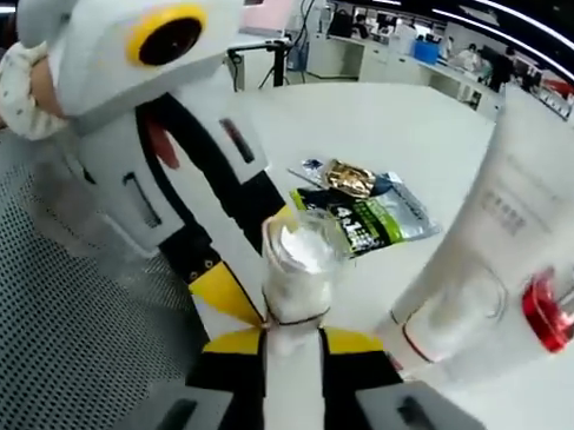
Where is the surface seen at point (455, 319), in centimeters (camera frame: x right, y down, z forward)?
(6.4, 4.0, 7.2)

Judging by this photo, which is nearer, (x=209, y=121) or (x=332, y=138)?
(x=209, y=121)

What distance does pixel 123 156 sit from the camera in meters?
0.087

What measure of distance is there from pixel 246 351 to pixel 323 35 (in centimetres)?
389.4

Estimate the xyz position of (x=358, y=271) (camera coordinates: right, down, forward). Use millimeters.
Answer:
(65, 51, 213)

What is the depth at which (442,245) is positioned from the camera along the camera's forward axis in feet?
0.358

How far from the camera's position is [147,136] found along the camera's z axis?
0.098 meters

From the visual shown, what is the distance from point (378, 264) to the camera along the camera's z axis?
8.63 inches

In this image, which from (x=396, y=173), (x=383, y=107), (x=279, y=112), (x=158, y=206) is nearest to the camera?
(x=158, y=206)

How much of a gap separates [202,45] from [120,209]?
7.3 cm

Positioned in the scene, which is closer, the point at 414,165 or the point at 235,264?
the point at 235,264

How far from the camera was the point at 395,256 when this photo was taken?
0.227m

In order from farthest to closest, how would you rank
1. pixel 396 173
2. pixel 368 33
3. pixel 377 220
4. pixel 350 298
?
pixel 368 33 > pixel 396 173 > pixel 377 220 > pixel 350 298

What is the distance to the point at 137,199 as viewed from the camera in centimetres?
9.1

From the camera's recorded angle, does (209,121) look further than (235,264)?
No

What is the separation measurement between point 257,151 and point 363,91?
658 mm

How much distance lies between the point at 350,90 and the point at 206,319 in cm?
68.1

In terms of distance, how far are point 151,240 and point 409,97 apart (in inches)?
33.29

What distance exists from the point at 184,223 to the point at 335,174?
0.794 feet

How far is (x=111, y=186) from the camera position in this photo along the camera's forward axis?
85mm

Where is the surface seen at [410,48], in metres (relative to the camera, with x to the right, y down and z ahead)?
(1.385, -1.901, 2.081)

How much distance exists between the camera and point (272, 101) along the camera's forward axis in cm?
51.0

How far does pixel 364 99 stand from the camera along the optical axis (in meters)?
0.580
